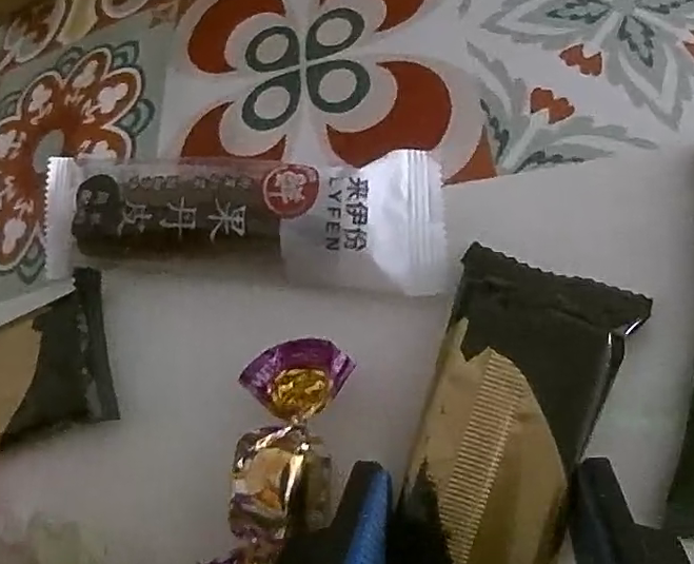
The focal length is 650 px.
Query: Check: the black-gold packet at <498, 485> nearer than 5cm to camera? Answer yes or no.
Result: No.
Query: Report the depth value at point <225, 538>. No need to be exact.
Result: 13cm.
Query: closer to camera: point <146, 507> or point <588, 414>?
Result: Point <588, 414>.
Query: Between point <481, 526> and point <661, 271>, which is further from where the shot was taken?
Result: Point <661, 271>.
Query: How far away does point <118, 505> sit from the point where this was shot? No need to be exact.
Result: 14cm.
